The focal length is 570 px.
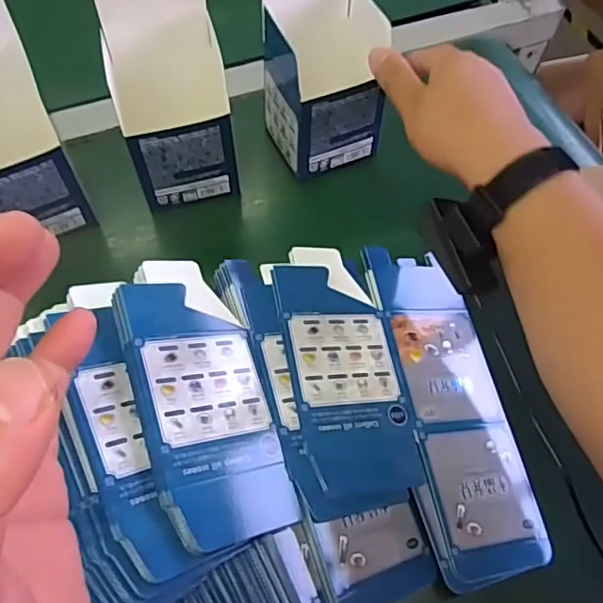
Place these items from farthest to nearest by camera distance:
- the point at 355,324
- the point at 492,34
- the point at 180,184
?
the point at 492,34 > the point at 180,184 > the point at 355,324

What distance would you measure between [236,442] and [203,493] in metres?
0.04

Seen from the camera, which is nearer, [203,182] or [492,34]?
[203,182]

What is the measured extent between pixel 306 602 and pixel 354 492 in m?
0.07

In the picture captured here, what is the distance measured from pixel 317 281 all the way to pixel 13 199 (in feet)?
0.77

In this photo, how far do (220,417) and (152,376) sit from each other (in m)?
0.05

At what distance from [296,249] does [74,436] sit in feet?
0.66

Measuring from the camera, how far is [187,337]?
35.3 cm

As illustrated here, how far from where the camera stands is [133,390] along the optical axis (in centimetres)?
33.3

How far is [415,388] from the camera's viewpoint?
395 mm

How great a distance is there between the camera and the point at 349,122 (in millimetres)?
483

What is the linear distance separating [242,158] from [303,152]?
0.14 metres

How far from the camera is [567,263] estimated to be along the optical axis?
12.47 inches

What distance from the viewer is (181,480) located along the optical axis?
0.30 m

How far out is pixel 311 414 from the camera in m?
0.36

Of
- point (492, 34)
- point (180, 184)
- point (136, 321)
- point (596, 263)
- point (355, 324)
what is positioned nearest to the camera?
point (596, 263)

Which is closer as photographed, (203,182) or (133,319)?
(133,319)

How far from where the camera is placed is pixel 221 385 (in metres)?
0.35

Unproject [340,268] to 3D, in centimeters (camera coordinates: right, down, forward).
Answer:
(2.9, -2.5, 42.6)

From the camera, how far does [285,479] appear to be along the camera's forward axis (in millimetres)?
337

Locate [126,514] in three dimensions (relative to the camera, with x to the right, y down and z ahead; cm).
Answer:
(-9.0, 11.0, 29.4)

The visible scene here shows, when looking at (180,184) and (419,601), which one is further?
(180,184)

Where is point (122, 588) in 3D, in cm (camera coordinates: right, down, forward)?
(-8.8, 14.1, 28.0)
